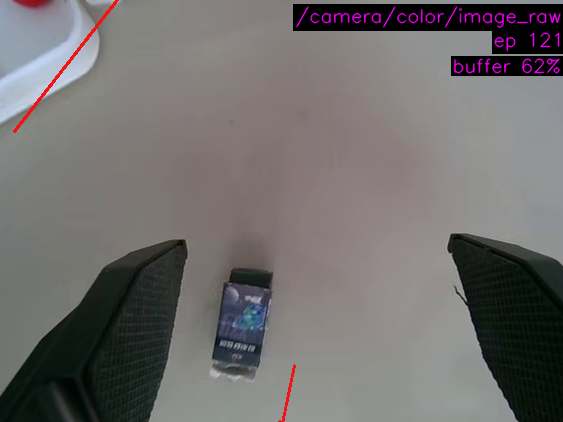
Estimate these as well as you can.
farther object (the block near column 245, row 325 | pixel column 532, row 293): The block near column 245, row 325.
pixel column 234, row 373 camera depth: 14 cm.
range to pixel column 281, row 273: 16 cm.
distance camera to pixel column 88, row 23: 17 cm.
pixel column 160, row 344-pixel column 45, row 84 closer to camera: Pixel column 160, row 344.
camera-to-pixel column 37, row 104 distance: 18 cm.
